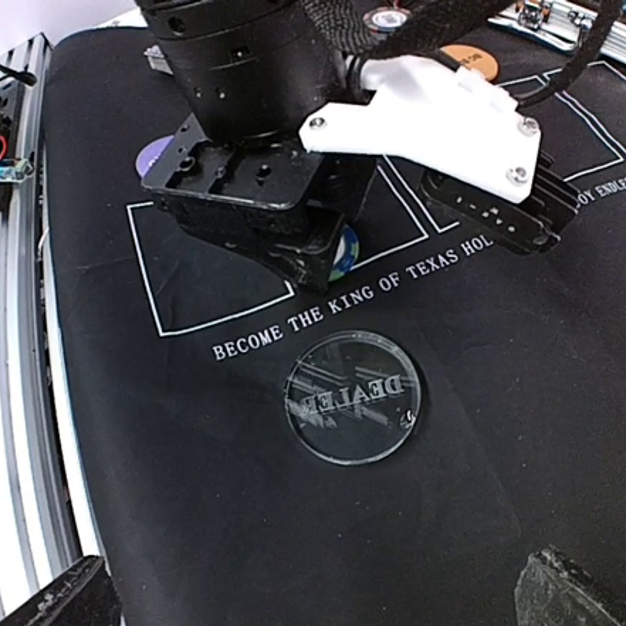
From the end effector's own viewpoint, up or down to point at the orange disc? Up, toward the orange disc.
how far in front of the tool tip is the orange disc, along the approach That'd be 0.30 meters.
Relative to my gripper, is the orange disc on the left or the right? Confirmed: right.
